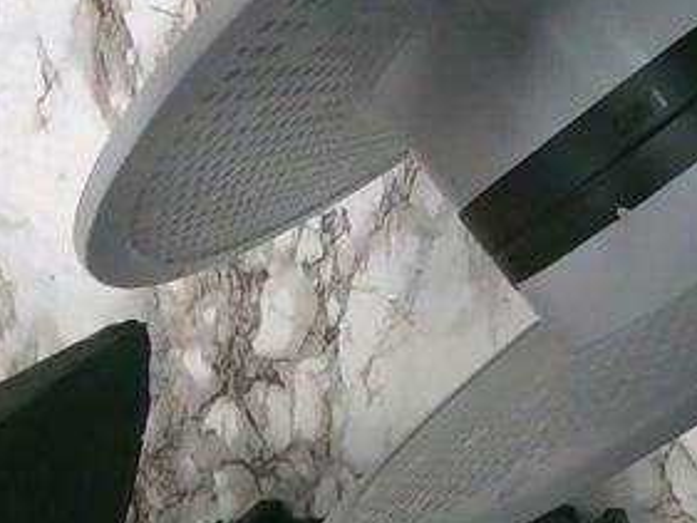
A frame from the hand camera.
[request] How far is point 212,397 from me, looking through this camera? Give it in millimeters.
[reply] 391
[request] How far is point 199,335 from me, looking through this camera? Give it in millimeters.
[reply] 386
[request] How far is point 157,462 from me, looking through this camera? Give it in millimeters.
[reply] 415
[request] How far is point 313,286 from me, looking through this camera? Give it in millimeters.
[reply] 355
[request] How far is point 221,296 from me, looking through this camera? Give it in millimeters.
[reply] 374
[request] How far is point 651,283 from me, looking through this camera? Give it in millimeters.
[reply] 149
